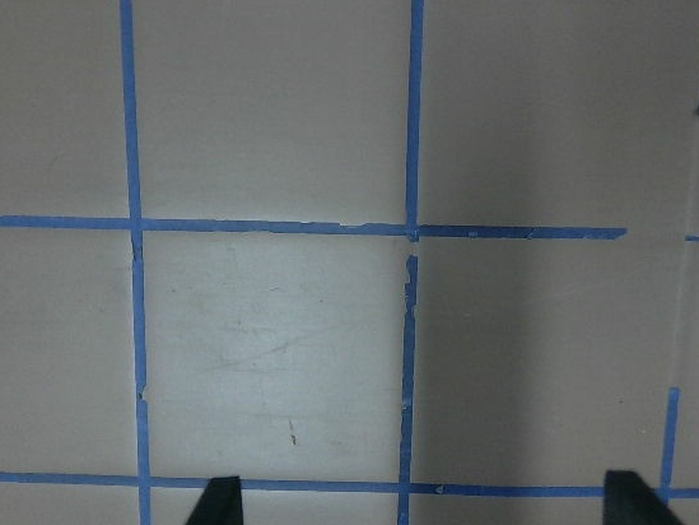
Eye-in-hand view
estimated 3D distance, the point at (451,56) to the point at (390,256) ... 17.6 cm
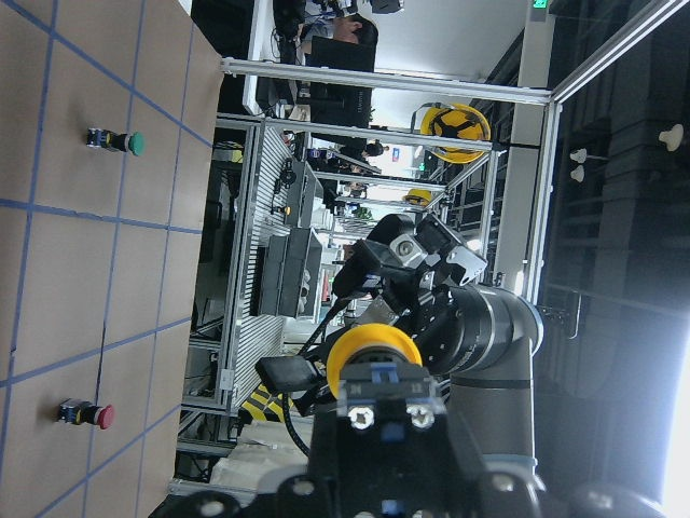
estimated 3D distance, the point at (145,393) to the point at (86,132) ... 61.3 cm
